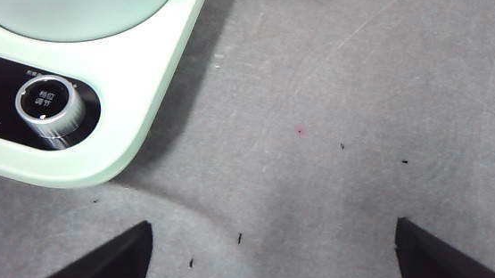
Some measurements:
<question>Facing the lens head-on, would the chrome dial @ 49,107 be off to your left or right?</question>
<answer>Right.</answer>
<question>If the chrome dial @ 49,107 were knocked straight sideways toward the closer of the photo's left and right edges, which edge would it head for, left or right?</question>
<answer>Left.</answer>
